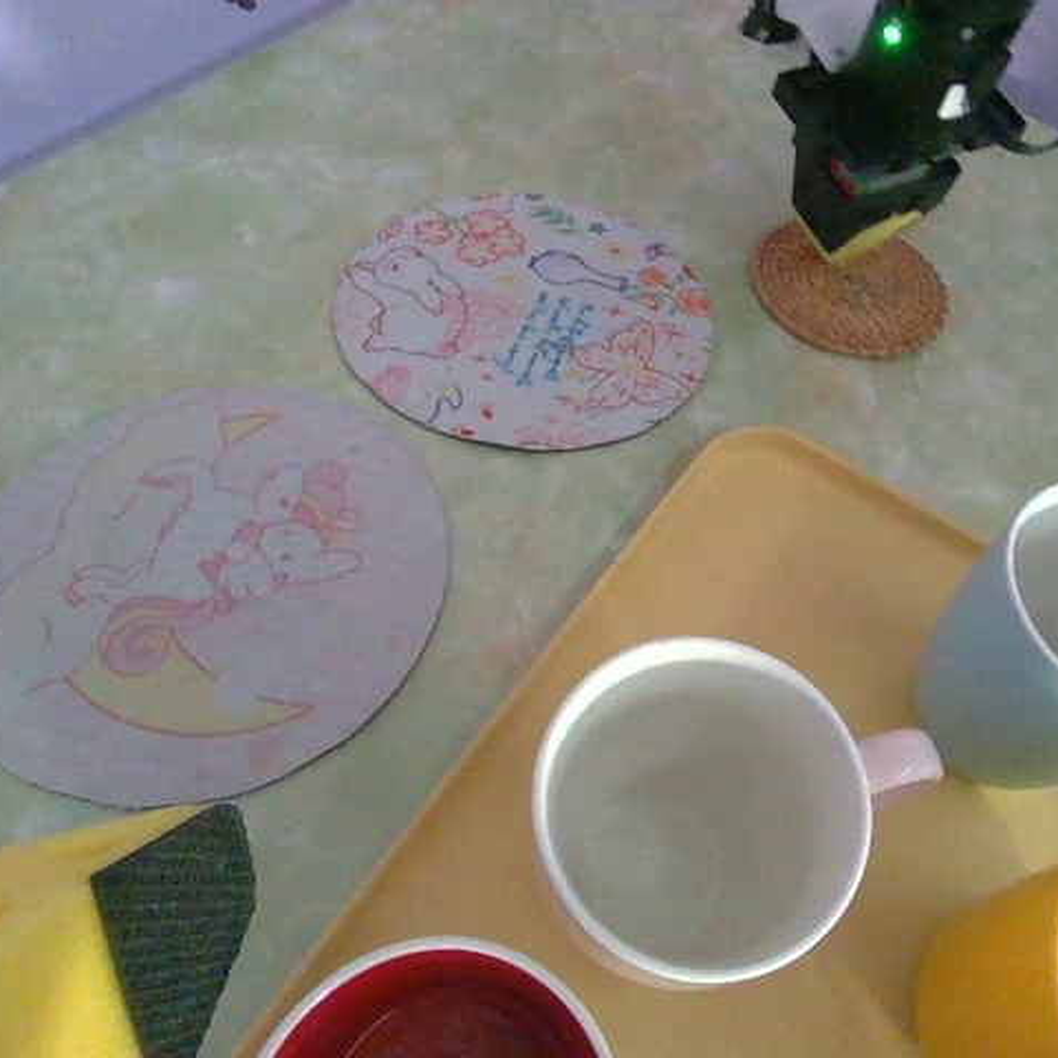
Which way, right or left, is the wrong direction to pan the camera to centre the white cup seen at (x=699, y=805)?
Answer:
left
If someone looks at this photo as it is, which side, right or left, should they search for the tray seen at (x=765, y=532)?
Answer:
right
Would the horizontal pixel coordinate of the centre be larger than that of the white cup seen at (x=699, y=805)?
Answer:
no
